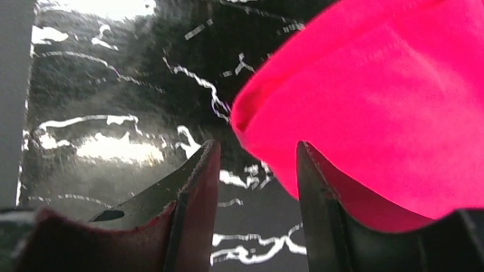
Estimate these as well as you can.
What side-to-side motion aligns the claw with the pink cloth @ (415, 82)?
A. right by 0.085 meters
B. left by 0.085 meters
A
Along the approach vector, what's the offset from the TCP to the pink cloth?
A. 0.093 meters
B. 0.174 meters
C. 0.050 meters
C
